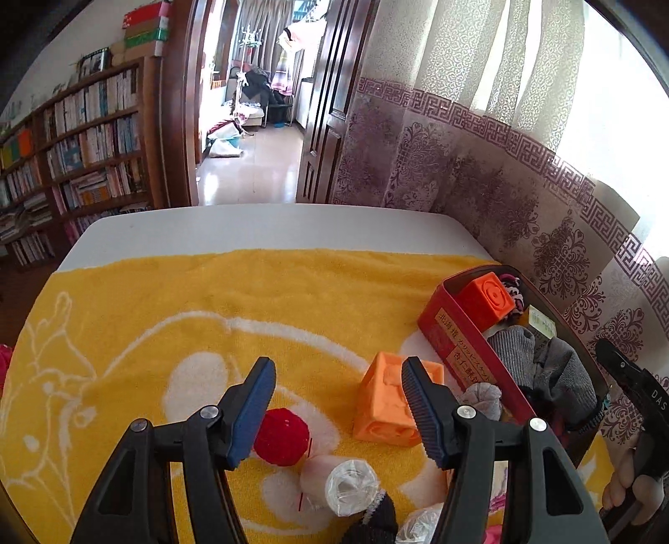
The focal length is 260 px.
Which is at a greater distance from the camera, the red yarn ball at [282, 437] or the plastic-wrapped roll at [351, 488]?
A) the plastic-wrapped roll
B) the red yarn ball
B)
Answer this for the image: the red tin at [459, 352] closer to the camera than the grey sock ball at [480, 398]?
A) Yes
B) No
B)
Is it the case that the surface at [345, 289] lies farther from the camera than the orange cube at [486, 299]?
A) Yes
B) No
A)
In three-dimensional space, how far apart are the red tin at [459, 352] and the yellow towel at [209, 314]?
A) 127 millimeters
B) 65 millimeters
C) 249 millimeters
C)
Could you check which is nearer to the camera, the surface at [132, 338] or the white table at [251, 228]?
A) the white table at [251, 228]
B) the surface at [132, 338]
B)
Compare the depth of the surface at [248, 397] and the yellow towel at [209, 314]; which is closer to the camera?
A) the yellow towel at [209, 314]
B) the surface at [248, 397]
B)
